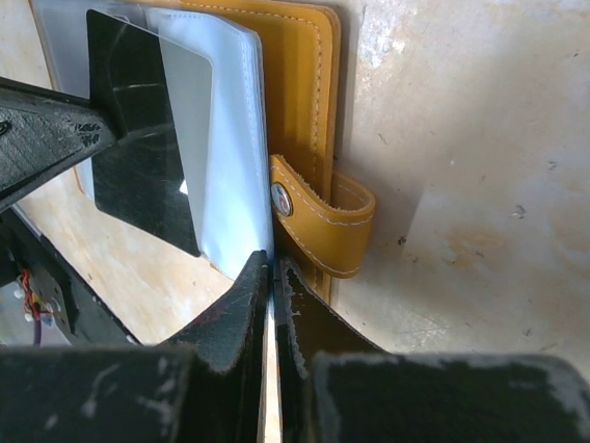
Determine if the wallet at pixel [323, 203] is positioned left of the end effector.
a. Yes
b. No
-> b
